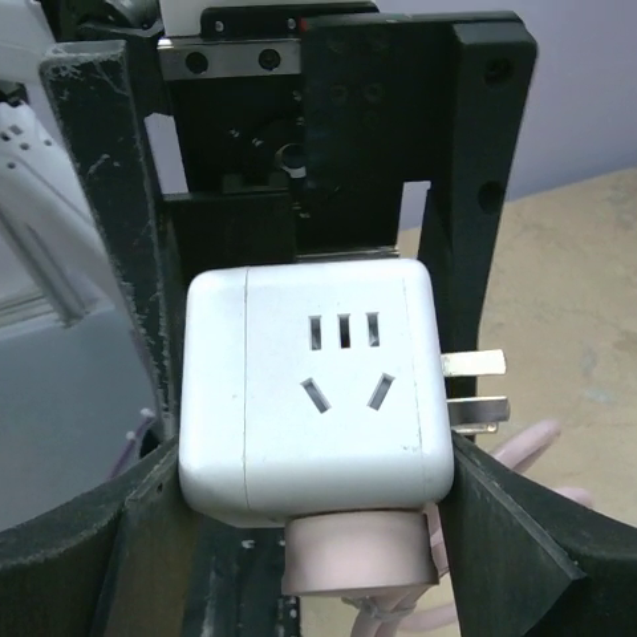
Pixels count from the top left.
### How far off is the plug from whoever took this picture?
11.9 cm

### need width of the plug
5.6 cm

